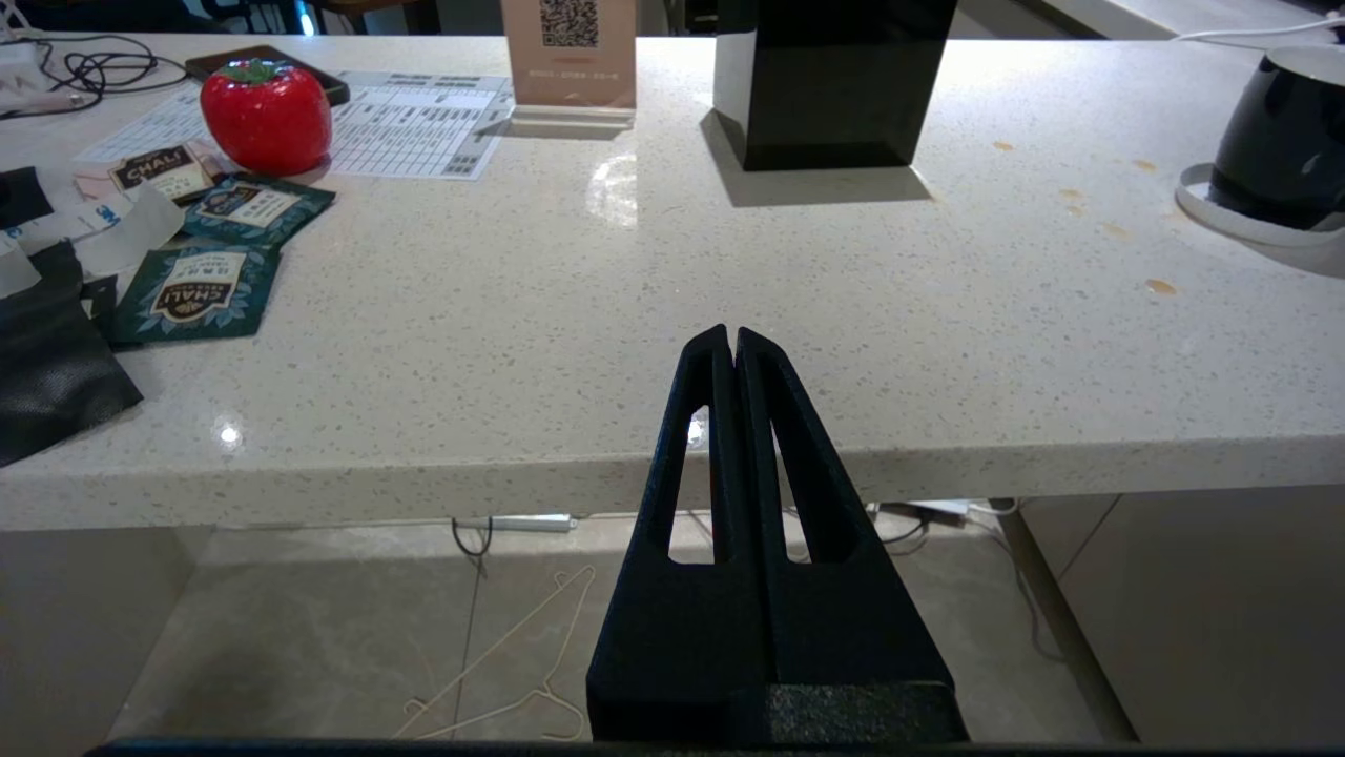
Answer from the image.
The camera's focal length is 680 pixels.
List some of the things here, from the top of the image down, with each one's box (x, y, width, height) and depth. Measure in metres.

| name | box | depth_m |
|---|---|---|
| black box | [713, 0, 244, 170] | 0.472 |
| black cable | [0, 34, 189, 87] | 0.643 |
| black mug | [1210, 44, 135, 185] | 0.432 |
| black smartphone | [184, 45, 166, 62] | 0.639 |
| red tomato | [200, 59, 132, 118] | 0.460 |
| green tea bag packet | [182, 175, 153, 71] | 0.441 |
| black leather piece | [0, 243, 143, 224] | 0.327 |
| green tea bag packet | [113, 244, 168, 100] | 0.382 |

